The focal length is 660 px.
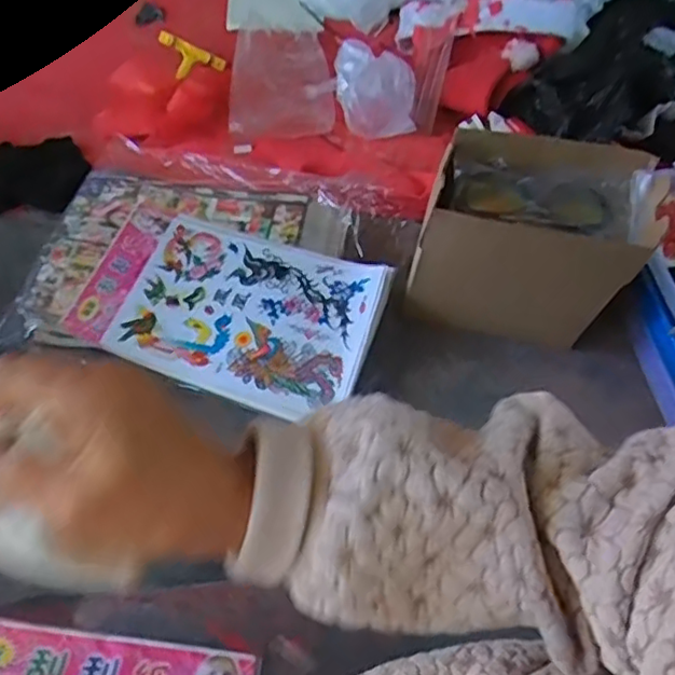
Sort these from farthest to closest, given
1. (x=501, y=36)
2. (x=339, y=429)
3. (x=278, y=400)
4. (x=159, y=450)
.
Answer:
1. (x=501, y=36)
2. (x=278, y=400)
3. (x=339, y=429)
4. (x=159, y=450)

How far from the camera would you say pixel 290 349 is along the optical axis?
63.8cm

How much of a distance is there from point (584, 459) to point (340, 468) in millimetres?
115

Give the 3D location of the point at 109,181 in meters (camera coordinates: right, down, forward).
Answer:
(-0.256, -0.175, 0.739)

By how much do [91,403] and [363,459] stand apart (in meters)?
0.107

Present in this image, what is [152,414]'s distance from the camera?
0.259 metres

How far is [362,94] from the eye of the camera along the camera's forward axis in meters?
0.841

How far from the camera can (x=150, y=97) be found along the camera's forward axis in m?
0.798

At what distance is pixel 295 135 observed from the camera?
2.647ft

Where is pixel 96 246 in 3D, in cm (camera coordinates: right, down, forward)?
(-25.3, -9.6, 69.1)

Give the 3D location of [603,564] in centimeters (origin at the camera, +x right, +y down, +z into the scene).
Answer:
(10.3, 8.8, 25.6)

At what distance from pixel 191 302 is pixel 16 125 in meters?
0.344

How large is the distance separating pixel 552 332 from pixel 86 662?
0.520 m

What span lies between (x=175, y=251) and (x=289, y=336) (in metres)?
0.159

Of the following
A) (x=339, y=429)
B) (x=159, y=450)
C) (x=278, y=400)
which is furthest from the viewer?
(x=278, y=400)

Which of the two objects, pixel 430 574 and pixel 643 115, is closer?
pixel 430 574

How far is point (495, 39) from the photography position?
814mm

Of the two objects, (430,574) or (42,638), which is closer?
(430,574)

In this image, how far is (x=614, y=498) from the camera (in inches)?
10.91

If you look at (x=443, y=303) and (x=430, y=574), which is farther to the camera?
(x=443, y=303)

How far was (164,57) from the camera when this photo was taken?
0.842 meters

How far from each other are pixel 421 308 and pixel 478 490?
1.410ft

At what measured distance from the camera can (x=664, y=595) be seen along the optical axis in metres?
0.233
